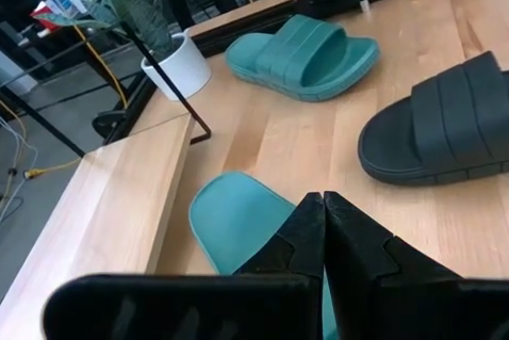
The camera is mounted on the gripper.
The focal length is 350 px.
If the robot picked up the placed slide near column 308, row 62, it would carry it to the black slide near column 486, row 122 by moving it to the right in the frame.
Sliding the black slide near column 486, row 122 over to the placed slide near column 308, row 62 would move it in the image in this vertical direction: up.
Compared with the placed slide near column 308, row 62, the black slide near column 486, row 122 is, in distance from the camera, closer.
